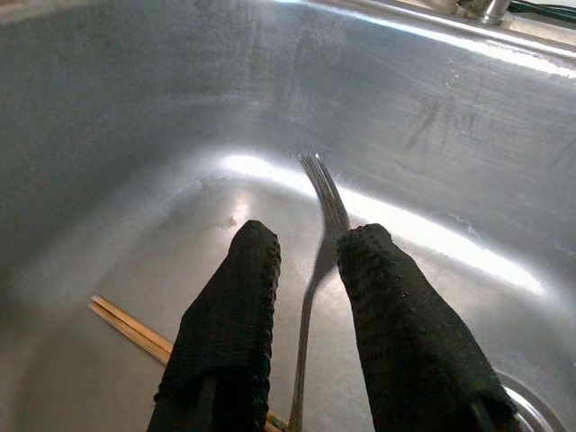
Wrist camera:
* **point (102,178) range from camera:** 26.6 cm
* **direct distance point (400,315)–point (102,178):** 25.8 cm
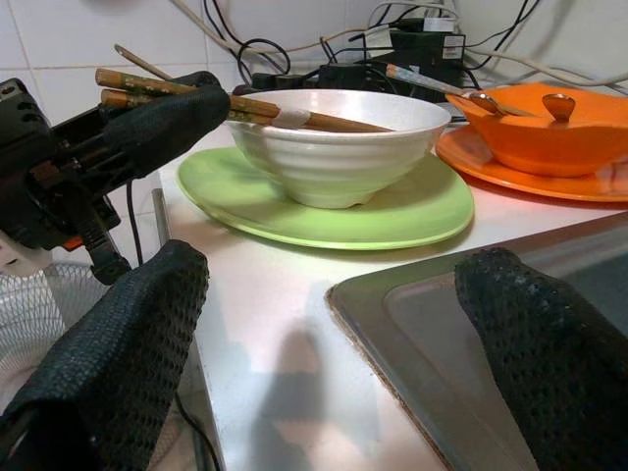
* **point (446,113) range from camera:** 26.5 cm
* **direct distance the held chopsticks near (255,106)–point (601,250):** 22.6 cm
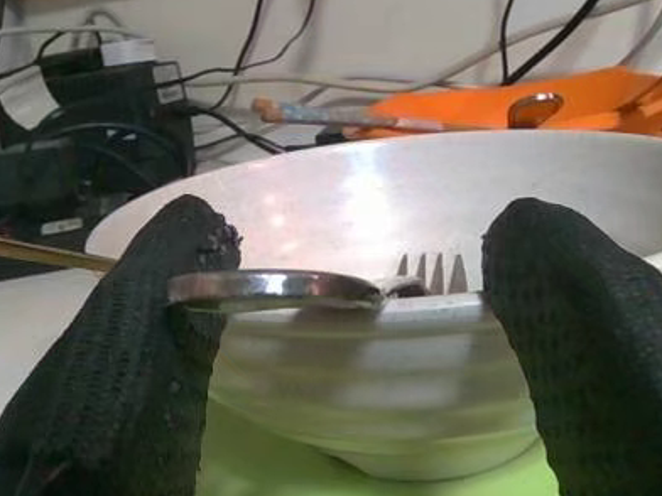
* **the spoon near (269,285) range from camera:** 7.9 cm
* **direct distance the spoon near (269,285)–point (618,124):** 27.0 cm
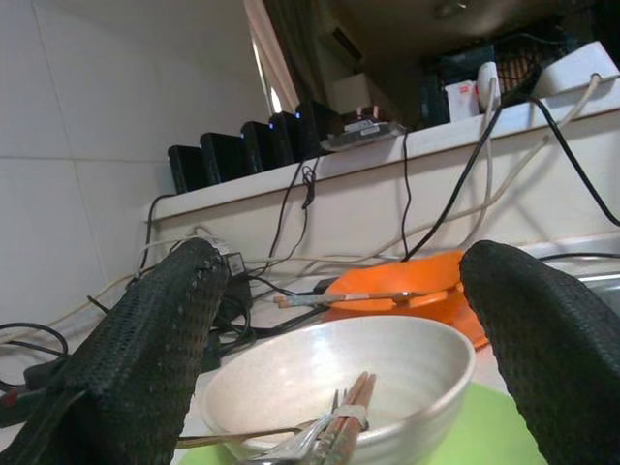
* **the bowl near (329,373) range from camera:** 29.5 cm
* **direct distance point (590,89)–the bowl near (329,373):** 44.4 cm
